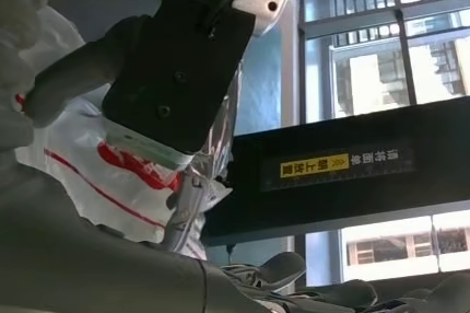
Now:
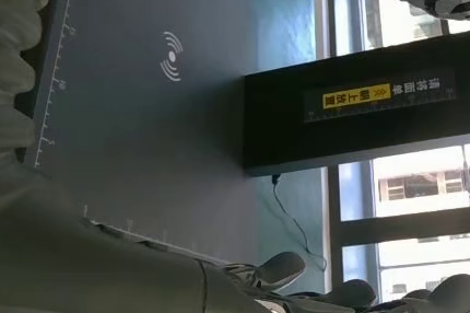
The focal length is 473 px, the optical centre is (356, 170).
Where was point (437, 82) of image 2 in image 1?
[395, 153]
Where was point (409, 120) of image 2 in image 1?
[369, 191]
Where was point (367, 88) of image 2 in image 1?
[326, 157]
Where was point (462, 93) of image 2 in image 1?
[423, 164]
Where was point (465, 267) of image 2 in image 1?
out of view
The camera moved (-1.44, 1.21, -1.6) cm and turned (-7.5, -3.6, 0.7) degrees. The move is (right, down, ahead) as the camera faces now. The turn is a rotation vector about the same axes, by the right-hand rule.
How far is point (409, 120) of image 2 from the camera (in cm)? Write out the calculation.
Same point in image 1: (369, 191)
Lens distortion: small
Corrected for the turn = (369, 191) rotated by (7.5, 3.6, -0.7) degrees = (399, 129)
Shift in x = 399 − 409 = -10 px
Pixels from centre = 399 − 356 = 43 px
Depth = (focal length × move right − pixels from centre × move ahead) ÷ shift = (473 × (-1.44) − 43 × (-1.6)) ÷ (-10) = (-681.12 − (-68.8)) ÷ (-10) = -612.32 ÷ (-10) = 61.2 cm
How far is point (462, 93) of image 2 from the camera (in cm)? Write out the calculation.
Same point in image 1: (423, 164)
Lens distortion: small
Corrected for the turn = (423, 164) rotated by (7.5, 3.6, -0.7) degrees = (454, 100)
Shift in x = 454 − 462 = -8 px, too small to triangulate
Depth ≈ 60.5 cm
